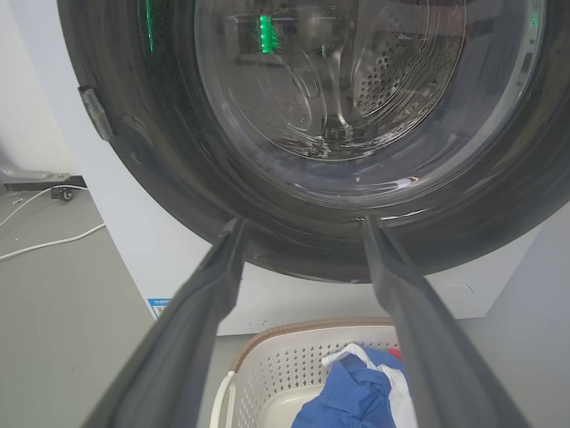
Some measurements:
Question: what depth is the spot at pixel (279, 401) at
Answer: I'd say 18.2 in.

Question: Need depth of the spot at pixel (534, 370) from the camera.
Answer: 18.5 in from the camera.

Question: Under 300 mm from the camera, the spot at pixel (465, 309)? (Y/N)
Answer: N

